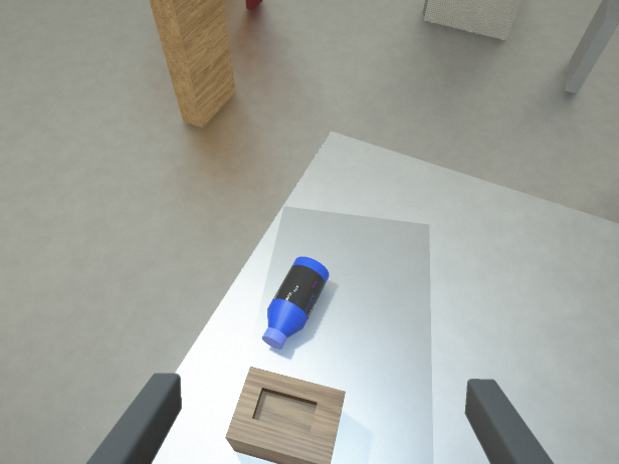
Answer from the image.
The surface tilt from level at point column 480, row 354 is 0 deg.
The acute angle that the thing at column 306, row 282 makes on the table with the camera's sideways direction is 65 deg.
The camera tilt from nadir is 36 deg.
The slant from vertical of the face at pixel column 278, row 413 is 90 deg.
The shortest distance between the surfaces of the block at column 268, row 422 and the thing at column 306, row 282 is 4.7 cm.
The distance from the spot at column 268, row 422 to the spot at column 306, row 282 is 18.1 cm.
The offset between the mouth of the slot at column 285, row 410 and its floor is 1.3 cm.
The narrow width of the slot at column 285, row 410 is 3.3 cm.
